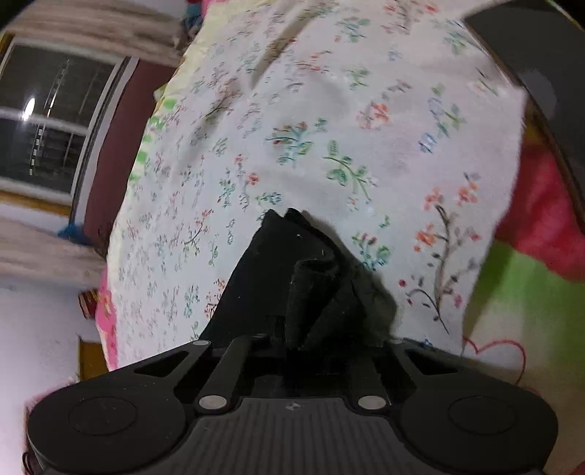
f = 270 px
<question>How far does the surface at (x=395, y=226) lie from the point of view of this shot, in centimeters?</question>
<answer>approximately 11.8 centimeters</answer>
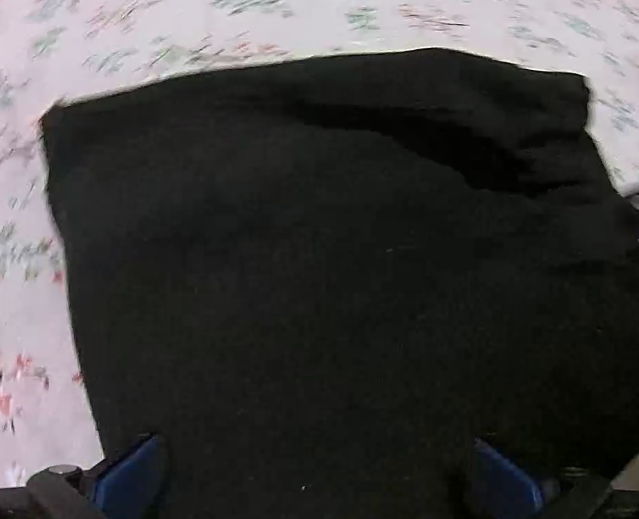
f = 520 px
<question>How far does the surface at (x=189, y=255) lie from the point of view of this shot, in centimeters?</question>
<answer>approximately 17.9 centimeters</answer>
